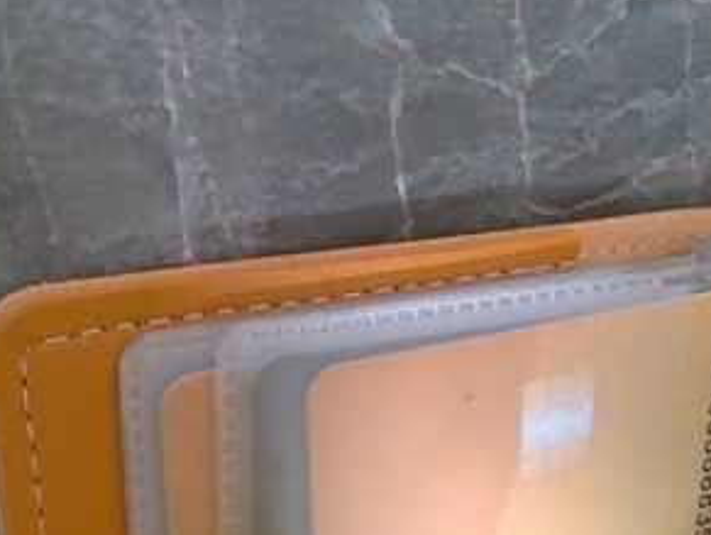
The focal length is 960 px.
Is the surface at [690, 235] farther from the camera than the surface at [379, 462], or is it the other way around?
surface at [690, 235]

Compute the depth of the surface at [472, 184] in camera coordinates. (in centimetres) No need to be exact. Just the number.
10

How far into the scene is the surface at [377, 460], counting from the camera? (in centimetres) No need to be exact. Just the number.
9

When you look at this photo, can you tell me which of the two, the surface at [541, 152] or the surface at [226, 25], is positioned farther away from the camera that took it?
surface at [541, 152]

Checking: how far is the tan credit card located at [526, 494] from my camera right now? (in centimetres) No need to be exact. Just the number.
10

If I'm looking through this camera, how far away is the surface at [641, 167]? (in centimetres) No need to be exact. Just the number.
11

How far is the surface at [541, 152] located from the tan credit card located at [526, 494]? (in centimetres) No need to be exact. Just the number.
3

